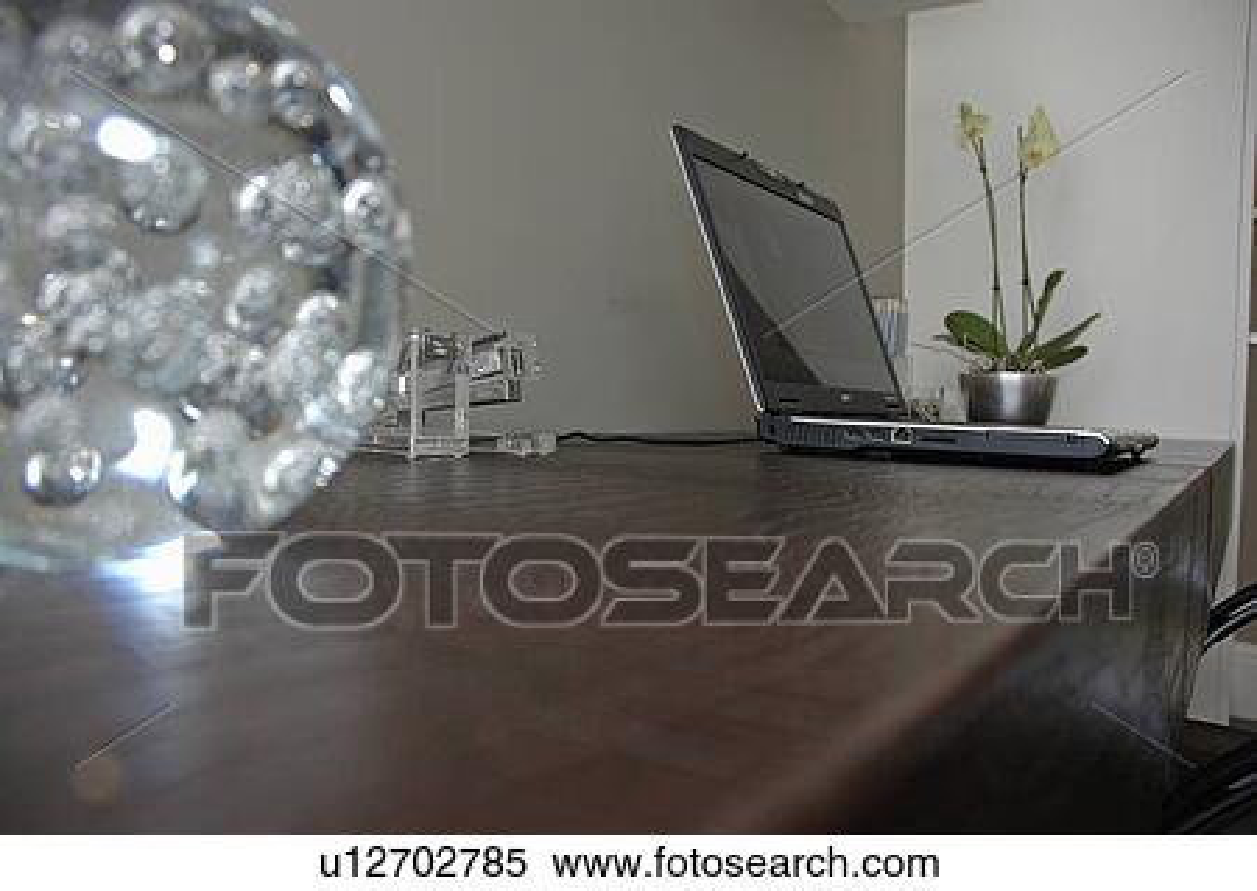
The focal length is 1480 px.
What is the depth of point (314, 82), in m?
0.530
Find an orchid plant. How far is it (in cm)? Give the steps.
Pixel: (1034, 303)
Opposite edges: (987, 115), (1018, 372)
Span in the image = sqrt((1018 - 987)^2 + (372 - 115)^2) = 259 px
Physical span ≈ 30.5 cm
Depth = focal length * physical span / span in the image = 1480 * 30.5 / 259 = 174.3 cm
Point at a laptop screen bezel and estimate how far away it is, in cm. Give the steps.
Pixel: (727, 286)
Opposite edges: (682, 127), (842, 414)
Span in the image = sqrt((842 - 682)^2 + (414 - 127)^2) = 329 px
Physical span ≈ 24.0 cm
Depth = focal length * physical span / span in the image = 1480 * 24.0 / 329 = 108.0 cm
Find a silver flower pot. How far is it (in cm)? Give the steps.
Pixel: (1009, 398)
Opposite edges: (965, 395), (1054, 400)
Span in the image = sqrt((1054 - 965)^2 + (400 - 395)^2) = 89 px
Physical span ≈ 9.8 cm
Depth = focal length * physical span / span in the image = 1480 * 9.8 / 89 = 163.0 cm
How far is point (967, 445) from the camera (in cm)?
90.5
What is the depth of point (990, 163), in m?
1.881
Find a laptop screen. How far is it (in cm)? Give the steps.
Pixel: (794, 289)
Opposite edges: (705, 160), (861, 392)
Span in the image = sqrt((861 - 705)^2 + (392 - 160)^2) = 280 px
Physical span ≈ 21.4 cm
Depth = focal length * physical span / span in the image = 1480 * 21.4 / 280 = 113.1 cm
